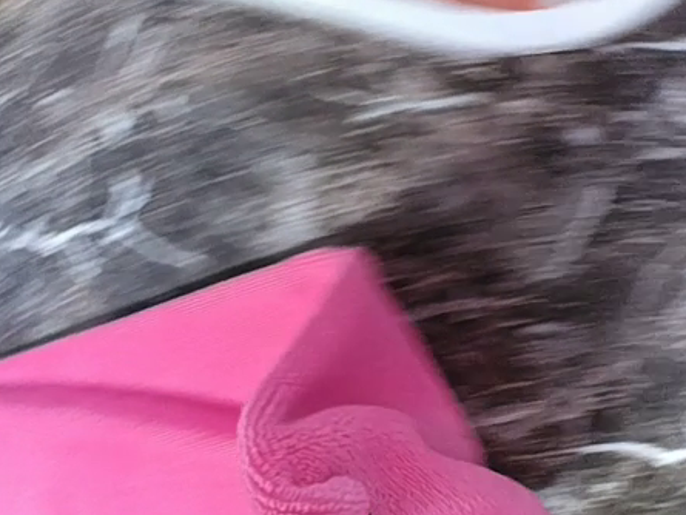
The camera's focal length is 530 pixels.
(1) Estimate how far point (51, 427) lies from point (393, 500) in the physical scene. Tell me briefly.
Solution: Around 22.8 cm, point to point.
(2) How far away from the viewer does point (420, 138) sit? Answer in a sentence.
Solution: Point (420, 138) sits about 19.0 cm away.
(3) Camera-to-point (122, 289) range? Tell me briefly.
Solution: Looks like 22.9 cm.
(4) Next, the distance between point (625, 39) and point (420, 138). Tell me briefly.
Solution: Roughly 8.9 cm in a straight line.
